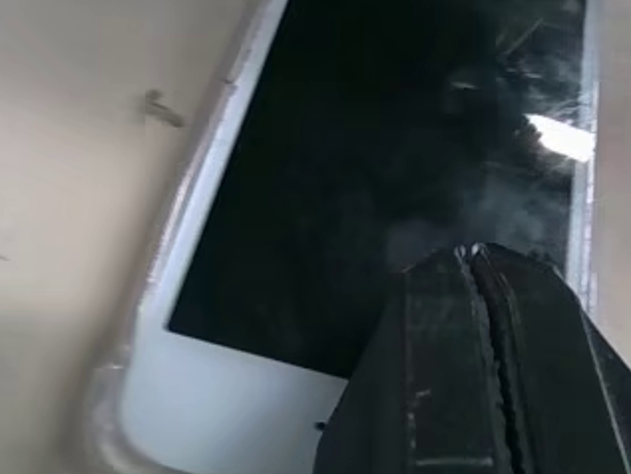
Work out which of the spot at (373,90) and the spot at (311,409) is closer to the camera. -> The spot at (311,409).
How far off is the spot at (492,220) from whoever took this picture? -> 11.1 cm.
Along the viewing direction, how far away is the spot at (516,453)? -> 6.1 cm.
Find which of the spot at (24,186) and the spot at (594,0) lies farther from the camera. -> The spot at (594,0).
How far does the spot at (596,144) lie from the point of view of this shot? -> 13.1 cm.
What is the distance between the spot at (596,144) and the spot at (516,453), measured point to point? -> 8.4 cm.
